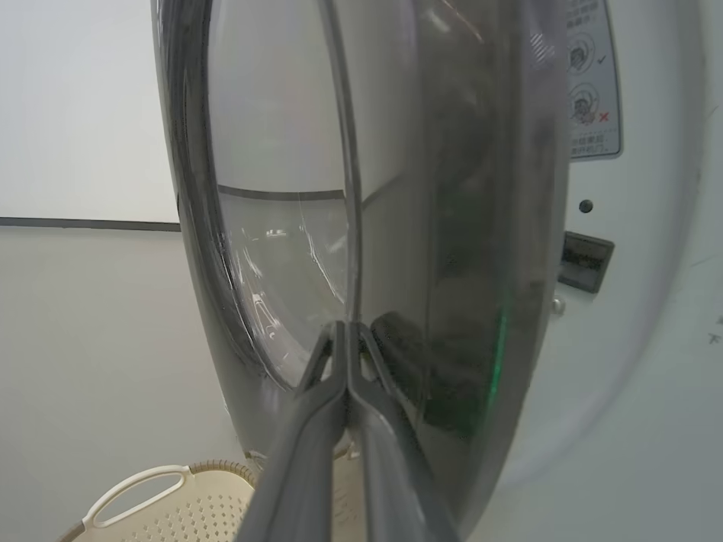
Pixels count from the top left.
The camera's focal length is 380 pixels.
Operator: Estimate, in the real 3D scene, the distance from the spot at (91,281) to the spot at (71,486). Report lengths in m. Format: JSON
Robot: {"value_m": 0.748}
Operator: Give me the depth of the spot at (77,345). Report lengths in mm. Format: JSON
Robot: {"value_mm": 780}
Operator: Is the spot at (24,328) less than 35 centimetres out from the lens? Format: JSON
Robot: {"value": false}
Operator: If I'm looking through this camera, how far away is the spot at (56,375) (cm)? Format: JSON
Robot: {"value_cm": 68.8}
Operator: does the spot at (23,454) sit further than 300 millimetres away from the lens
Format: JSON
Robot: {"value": true}
